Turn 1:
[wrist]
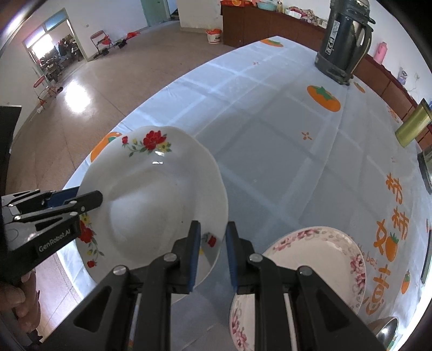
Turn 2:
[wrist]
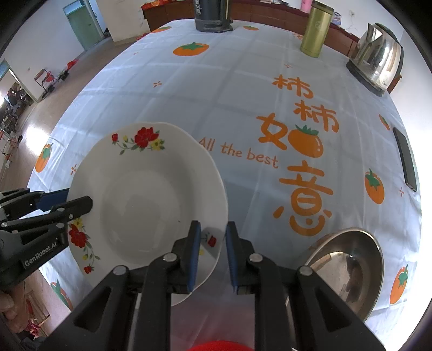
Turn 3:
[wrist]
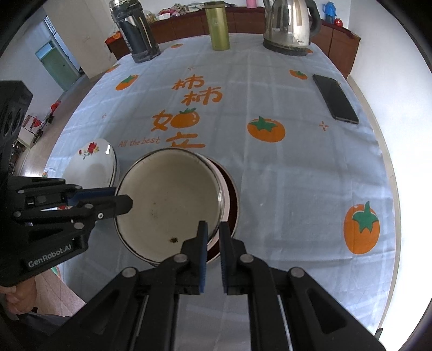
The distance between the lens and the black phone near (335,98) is 10.1 in.
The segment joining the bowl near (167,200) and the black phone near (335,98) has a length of 15.7 in.
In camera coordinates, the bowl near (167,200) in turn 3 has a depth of 7.3 in.
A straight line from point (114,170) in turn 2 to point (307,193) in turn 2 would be 8.9 in long.
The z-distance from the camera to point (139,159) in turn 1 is 6.7 in.
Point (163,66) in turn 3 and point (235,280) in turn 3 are 22.6 in apart.
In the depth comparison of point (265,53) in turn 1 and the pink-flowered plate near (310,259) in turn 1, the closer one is the pink-flowered plate near (310,259) in turn 1.
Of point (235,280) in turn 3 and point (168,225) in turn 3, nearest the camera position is point (235,280) in turn 3.
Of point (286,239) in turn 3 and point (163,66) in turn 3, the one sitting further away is point (163,66) in turn 3.
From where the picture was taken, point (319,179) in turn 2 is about 7.1 in away.
